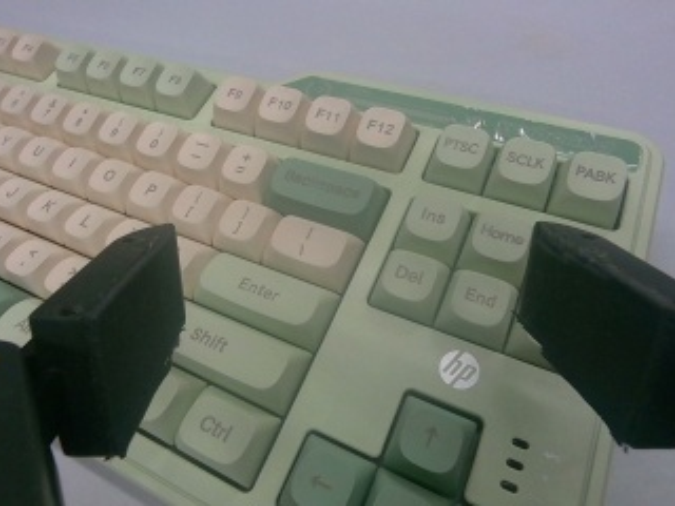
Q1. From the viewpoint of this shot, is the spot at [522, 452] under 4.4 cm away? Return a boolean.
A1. False

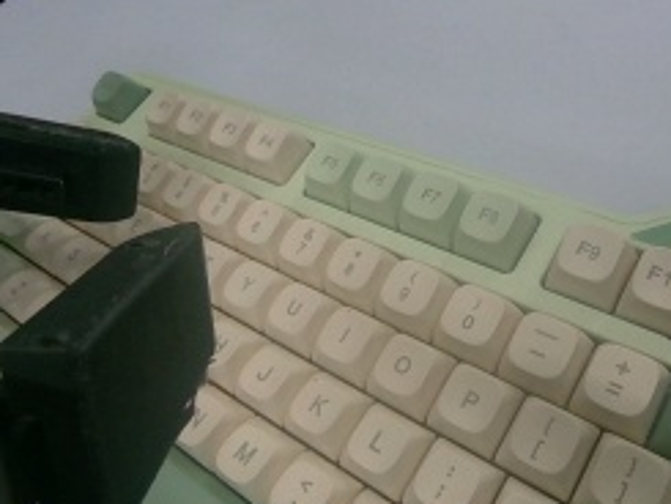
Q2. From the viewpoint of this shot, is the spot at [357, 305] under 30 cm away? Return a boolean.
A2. True

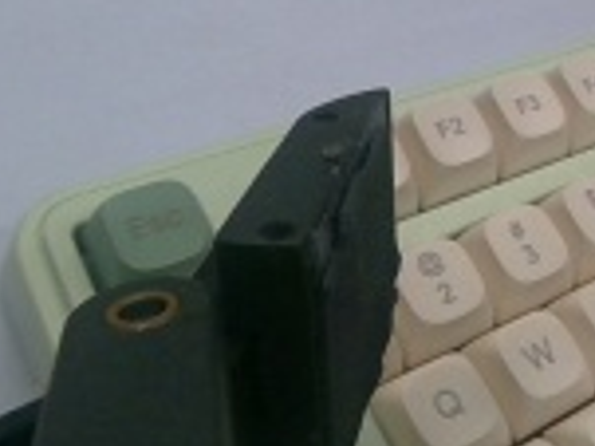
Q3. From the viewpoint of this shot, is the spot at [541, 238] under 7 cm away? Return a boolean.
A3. False

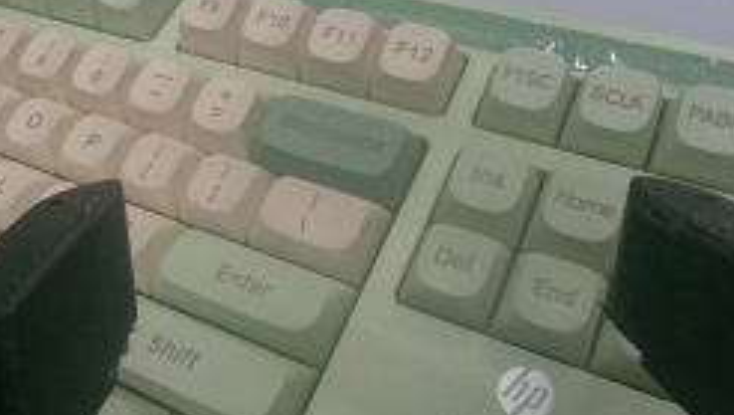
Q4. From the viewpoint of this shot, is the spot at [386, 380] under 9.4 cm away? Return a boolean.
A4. False

